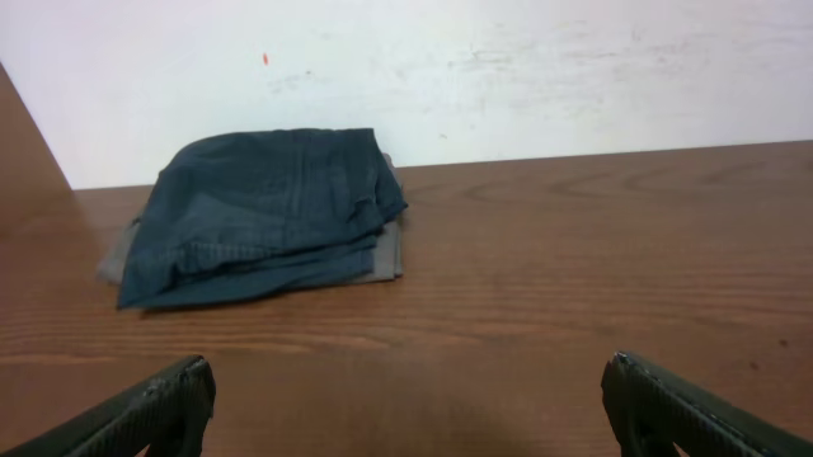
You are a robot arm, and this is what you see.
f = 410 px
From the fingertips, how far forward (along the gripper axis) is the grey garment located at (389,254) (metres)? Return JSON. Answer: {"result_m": 0.277}
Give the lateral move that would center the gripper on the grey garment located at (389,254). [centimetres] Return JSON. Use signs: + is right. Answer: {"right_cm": -1.9}
